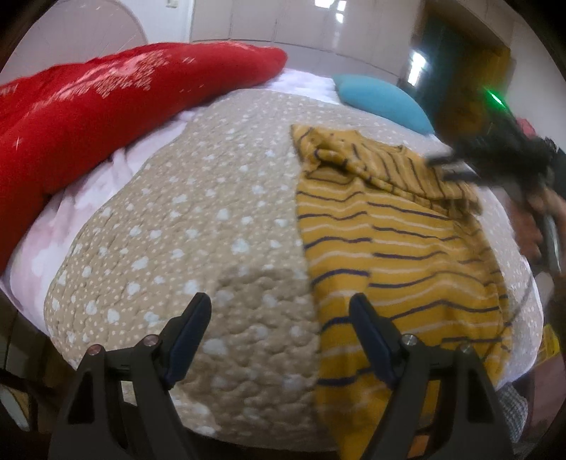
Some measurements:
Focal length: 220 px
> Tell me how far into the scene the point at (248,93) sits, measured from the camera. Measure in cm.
51.0
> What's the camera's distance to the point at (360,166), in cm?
28.6
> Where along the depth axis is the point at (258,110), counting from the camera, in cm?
44.0
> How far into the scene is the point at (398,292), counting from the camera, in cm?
18.0
